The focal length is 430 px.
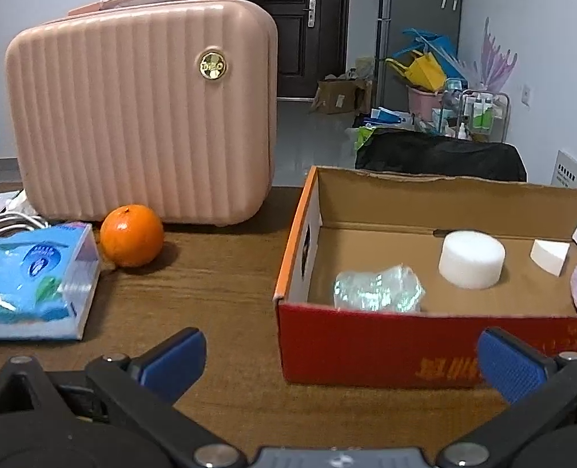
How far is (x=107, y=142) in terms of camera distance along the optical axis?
41.1cm

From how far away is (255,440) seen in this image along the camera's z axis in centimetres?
23.8

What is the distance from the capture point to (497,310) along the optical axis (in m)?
0.333

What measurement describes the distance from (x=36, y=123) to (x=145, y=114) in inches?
5.48

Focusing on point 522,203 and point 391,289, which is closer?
point 391,289

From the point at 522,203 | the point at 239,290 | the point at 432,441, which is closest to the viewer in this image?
the point at 432,441

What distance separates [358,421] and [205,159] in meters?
0.282

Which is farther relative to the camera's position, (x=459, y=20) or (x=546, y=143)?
(x=459, y=20)

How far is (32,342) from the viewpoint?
303 mm

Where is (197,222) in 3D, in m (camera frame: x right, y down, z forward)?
(-0.098, -0.012, 0.453)

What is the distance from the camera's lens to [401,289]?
11.04 inches

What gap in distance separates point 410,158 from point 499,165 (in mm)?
262

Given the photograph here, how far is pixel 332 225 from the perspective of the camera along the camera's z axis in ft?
1.519

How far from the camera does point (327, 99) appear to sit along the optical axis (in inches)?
160.09

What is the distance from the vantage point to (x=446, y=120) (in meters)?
2.096

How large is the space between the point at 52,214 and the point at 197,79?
9.67 inches

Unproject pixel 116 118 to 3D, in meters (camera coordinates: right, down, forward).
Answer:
(-0.175, -0.115, 0.397)
